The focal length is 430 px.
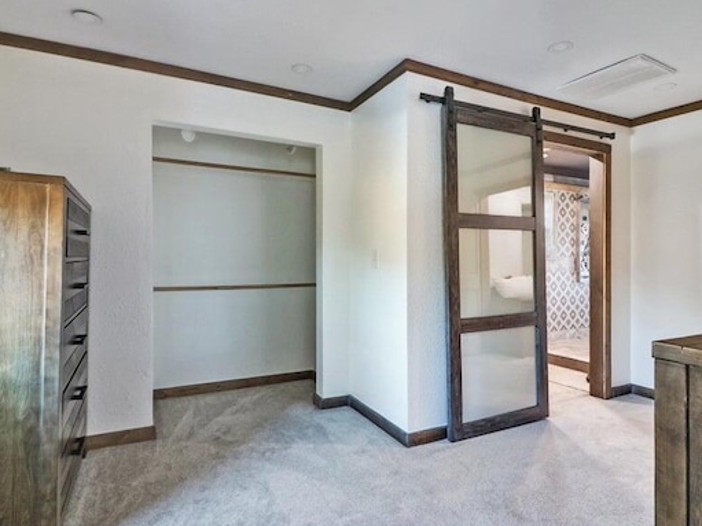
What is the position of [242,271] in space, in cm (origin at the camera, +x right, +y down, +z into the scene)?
(-104, 8, 413)

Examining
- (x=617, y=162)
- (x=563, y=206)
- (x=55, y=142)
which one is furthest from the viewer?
(x=563, y=206)

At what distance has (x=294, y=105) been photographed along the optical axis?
3.26 metres

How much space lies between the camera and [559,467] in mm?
2473

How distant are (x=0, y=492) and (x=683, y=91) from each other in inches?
184

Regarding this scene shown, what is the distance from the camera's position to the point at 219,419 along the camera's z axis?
321 cm

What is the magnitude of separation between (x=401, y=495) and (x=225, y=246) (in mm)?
2712

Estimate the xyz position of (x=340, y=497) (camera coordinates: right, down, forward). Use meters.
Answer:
(-0.06, 1.18, 2.15)

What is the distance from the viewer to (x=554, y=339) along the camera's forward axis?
5.70 m

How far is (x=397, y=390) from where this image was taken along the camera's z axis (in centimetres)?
288

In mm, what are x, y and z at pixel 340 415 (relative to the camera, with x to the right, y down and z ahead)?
(-85, 1171, 3291)

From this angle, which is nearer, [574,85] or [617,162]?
[574,85]

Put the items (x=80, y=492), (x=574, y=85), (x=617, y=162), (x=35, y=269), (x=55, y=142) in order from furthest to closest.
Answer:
(x=617, y=162) → (x=574, y=85) → (x=55, y=142) → (x=80, y=492) → (x=35, y=269)

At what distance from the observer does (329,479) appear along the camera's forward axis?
2321 mm

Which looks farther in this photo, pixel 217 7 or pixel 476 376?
pixel 476 376

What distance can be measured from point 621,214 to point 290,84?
306cm

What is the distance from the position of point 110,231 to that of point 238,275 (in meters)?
1.52

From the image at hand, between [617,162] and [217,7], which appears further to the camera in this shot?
[617,162]

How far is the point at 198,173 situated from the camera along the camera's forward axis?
12.8ft

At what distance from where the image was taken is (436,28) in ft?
7.78

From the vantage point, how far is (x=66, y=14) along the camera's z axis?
7.38ft

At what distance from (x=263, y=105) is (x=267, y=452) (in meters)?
2.38

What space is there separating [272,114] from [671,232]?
3.40m
